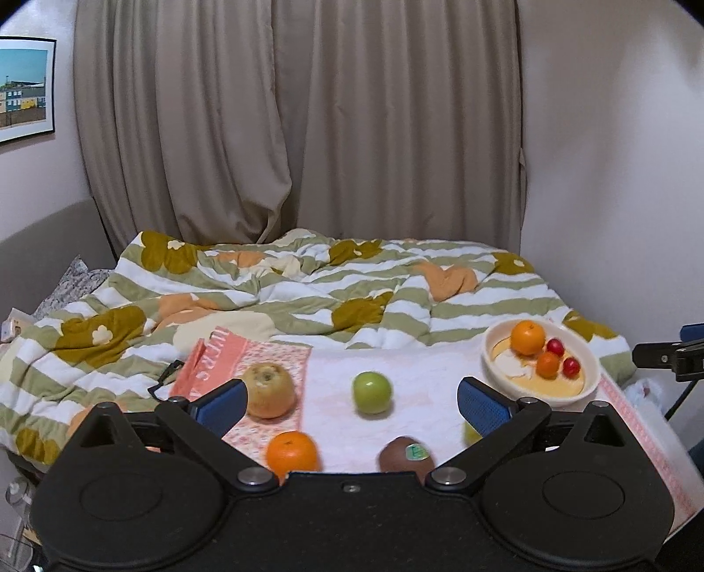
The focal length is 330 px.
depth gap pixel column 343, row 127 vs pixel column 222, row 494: 126.6 centimeters
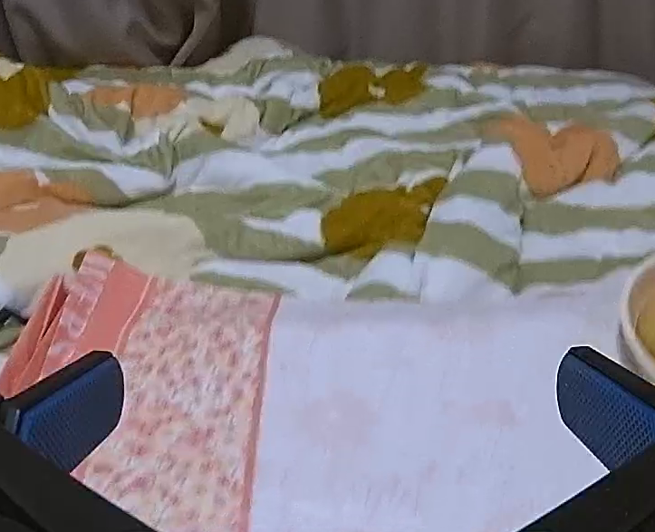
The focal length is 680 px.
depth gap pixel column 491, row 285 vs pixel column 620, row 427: 69.2 centimeters
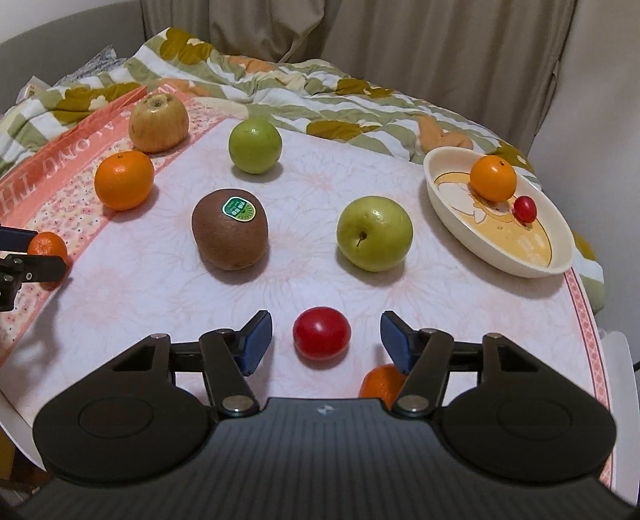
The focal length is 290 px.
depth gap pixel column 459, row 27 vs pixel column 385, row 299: 75.1 centimeters
